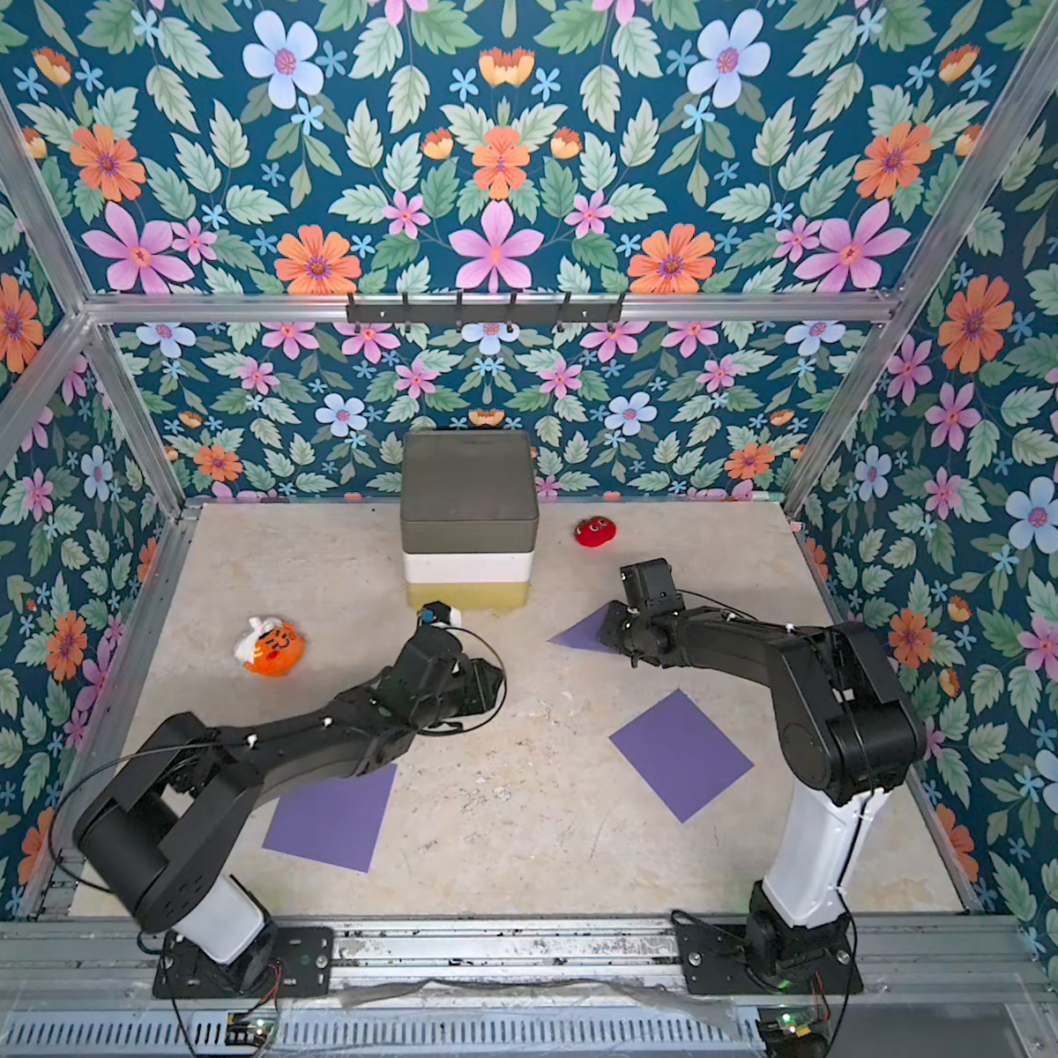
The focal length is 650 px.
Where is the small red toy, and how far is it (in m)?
(593, 532), 1.138 m
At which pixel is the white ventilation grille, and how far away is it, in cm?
(532, 1033), 71.3 cm
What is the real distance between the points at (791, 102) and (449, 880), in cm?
102.8
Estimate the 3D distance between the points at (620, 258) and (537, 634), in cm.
57.7
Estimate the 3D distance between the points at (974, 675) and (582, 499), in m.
0.654
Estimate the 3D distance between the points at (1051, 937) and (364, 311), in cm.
115.3
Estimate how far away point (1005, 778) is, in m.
0.802
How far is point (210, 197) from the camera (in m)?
0.839
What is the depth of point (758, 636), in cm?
62.4
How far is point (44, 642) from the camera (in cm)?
90.3
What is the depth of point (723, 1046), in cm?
70.2
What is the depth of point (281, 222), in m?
0.867
